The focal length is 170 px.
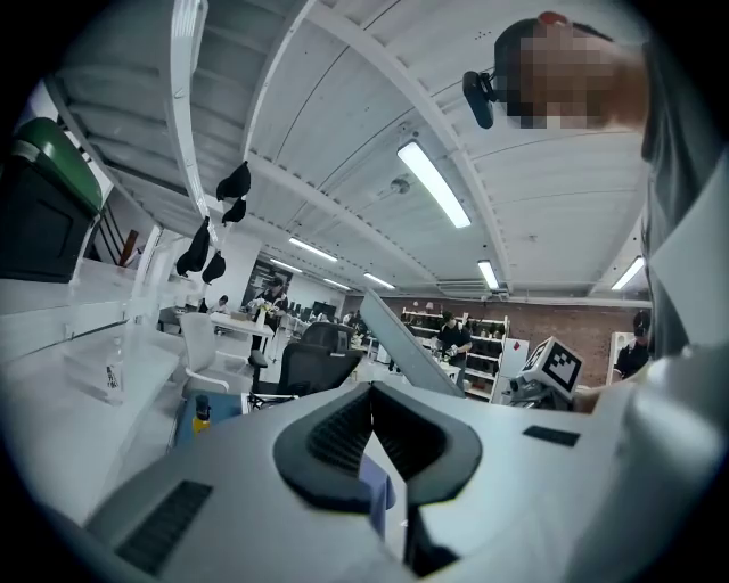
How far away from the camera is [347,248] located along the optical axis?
4145 millimetres

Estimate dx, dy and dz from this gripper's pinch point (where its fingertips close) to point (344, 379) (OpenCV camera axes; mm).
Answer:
(-163, 541, 993)

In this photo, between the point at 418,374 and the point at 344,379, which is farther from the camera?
the point at 344,379

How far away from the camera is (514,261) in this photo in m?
2.651

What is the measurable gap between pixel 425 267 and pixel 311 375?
3.819m

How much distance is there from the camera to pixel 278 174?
196.6 centimetres

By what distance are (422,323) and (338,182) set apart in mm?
3954

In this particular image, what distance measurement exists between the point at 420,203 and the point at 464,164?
37.36 inches

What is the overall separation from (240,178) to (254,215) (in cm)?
356.5

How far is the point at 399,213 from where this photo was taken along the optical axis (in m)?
2.505

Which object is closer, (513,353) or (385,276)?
(513,353)

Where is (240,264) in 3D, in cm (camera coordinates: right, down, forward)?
(-361.5, -82.1, 425.8)

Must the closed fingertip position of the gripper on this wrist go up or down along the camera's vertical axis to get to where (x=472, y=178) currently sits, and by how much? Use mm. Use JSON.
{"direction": "up", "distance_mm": 1172}

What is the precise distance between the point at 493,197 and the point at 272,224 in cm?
438.4

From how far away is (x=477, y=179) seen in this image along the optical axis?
4.597ft

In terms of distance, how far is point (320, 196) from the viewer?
237.3cm

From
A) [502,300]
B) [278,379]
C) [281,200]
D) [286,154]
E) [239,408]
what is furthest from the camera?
[502,300]

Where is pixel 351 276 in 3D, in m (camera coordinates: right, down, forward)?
(-0.466, -0.508, 5.030)

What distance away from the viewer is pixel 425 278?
427.1 centimetres

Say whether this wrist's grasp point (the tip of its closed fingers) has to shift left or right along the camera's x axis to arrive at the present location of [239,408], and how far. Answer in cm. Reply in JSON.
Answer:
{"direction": "left", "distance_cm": 55.6}

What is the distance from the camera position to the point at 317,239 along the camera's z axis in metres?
4.055

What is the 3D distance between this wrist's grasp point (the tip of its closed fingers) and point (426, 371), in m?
0.087

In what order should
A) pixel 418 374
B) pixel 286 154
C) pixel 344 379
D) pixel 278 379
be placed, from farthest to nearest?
pixel 278 379 → pixel 286 154 → pixel 344 379 → pixel 418 374

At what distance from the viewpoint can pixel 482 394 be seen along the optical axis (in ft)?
10.022

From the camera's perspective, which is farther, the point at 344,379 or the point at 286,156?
the point at 286,156

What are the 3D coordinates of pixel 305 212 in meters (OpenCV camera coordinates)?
(-1.169, -1.547, 3.002)

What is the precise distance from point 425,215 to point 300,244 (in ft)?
8.185
